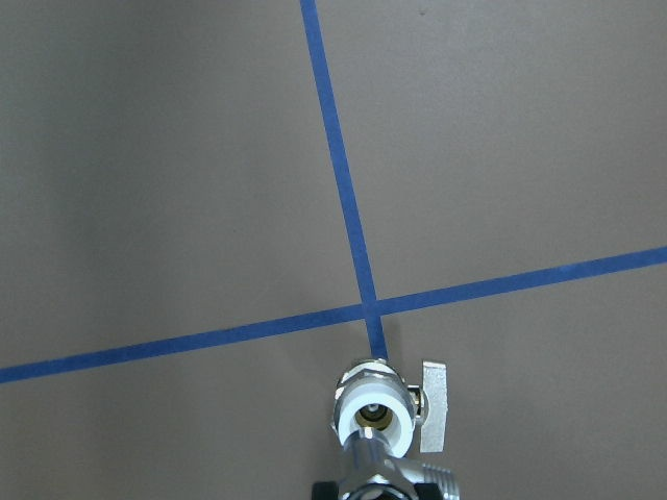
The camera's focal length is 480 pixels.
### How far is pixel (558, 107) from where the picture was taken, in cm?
31.5

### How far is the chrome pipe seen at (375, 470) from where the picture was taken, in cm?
15.8

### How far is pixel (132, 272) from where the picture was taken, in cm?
32.7

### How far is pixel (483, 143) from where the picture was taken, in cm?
31.7

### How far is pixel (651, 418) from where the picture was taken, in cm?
30.0

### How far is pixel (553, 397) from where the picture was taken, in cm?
30.5

